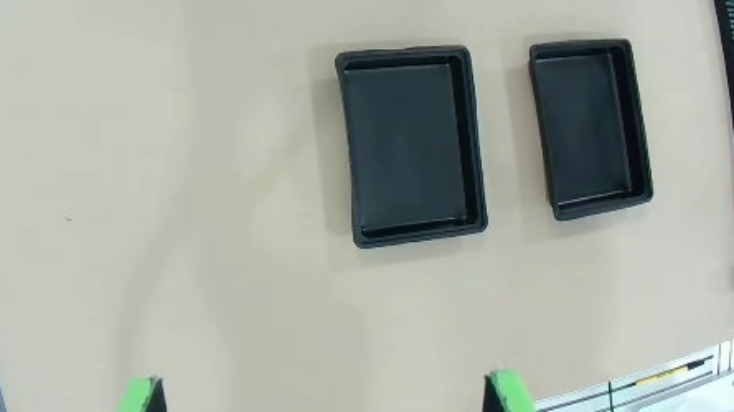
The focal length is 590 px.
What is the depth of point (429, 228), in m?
0.592
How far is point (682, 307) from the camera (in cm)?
66.6
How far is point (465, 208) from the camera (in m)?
0.610
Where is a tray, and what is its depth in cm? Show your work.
Location: (408, 98)
Edges: (402, 50), (421, 239)
Span in pixels = √((421 - 402)² + (239 - 50)²) = 190 px
Real span ≈ 18.8 cm
Depth = focal length · real span / span in pixels = 590 · 18.8 / 190 = 58.4 cm
